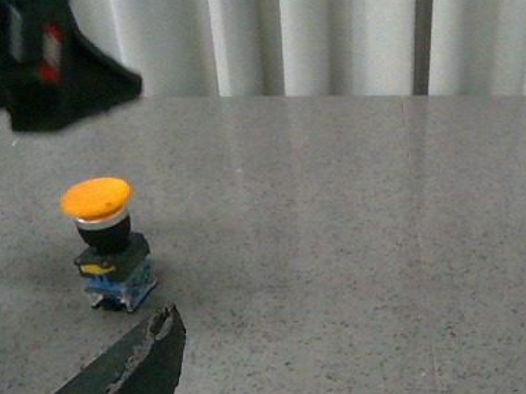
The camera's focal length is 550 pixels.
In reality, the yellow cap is 3.8 centimetres wide.
